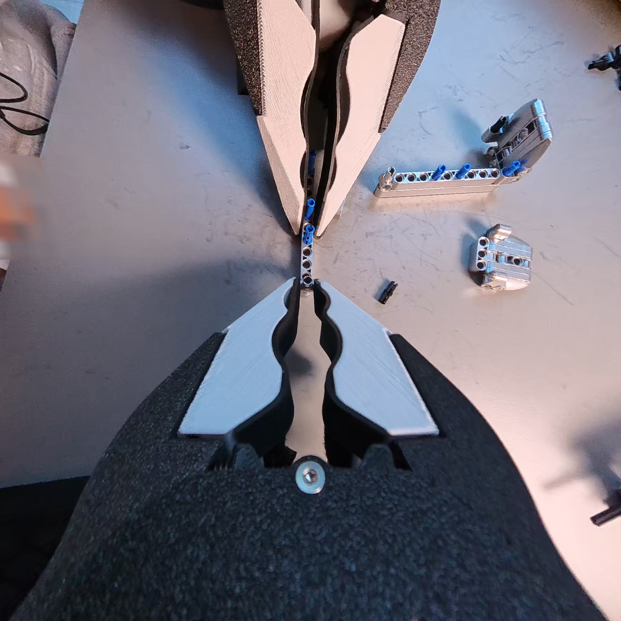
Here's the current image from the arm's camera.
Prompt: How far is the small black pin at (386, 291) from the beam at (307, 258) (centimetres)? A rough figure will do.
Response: I get 5cm.

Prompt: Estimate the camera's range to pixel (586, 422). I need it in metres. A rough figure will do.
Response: Around 0.17m.

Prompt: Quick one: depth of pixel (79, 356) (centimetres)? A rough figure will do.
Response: It's about 15cm away.

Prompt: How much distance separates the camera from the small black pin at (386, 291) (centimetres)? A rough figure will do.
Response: It's roughly 17cm from the lens.

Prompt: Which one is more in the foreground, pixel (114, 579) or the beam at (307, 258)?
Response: Pixel (114, 579) is nearer.

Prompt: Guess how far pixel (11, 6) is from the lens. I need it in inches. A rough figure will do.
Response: It's roughly 7in from the lens.

